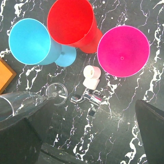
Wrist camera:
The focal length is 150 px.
Does the blue cup @ (30, 41) lie left or right of the jaws? Reply in plain English. Answer: Looks like left.
Hey, is the red cup @ (70, 20) within 10 cm of your fingertips right now? Answer: nope
How far in the gripper's pointing direction does the blue cup @ (30, 41) lie beyond the fingertips? Measure in cm. Reply in plain English. Answer: Approx. 18.5 cm.
Operator question: is the pink cup @ (123, 51) to the gripper's left in this view? Answer: nope
Going 8 cm along the direction the fingers point: short of the pink cup @ (123, 51) still? Answer: yep
